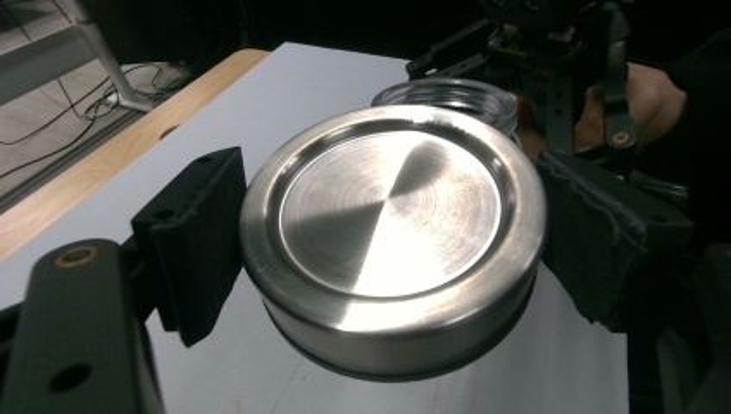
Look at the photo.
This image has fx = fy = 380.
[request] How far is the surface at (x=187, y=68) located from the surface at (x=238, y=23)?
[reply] Just about 0.558 m.
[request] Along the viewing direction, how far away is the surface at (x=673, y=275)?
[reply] The camera is 0.066 m from the surface at (x=673, y=275).
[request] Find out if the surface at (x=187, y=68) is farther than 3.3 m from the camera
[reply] No.
